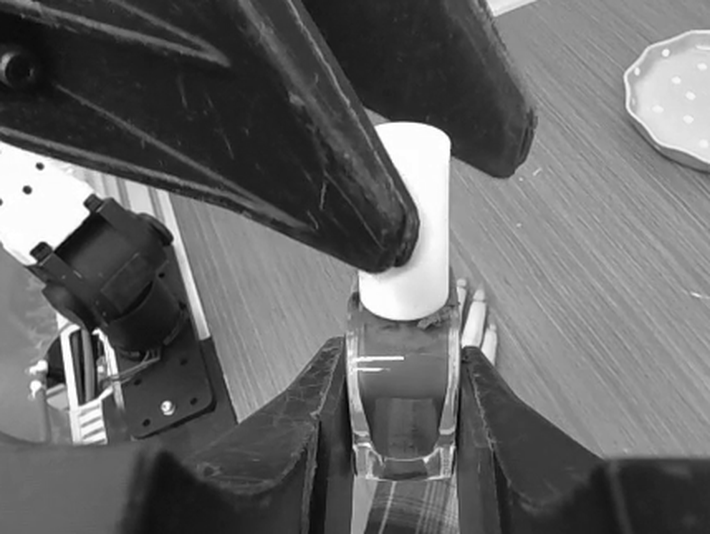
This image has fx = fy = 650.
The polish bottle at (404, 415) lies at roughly 0.110 m from the camera.
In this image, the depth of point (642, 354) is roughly 0.475 m.
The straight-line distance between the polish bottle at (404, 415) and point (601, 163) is 0.547 m.
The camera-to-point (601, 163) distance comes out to 0.593 m.
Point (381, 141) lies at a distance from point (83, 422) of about 0.525 m.
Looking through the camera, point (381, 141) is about 0.097 m away.
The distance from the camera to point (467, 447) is 0.106 m.
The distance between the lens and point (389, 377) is 0.107 m.
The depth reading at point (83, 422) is 0.549 m.
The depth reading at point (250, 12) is 0.087 m.
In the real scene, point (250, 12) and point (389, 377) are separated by 0.059 m, point to point.
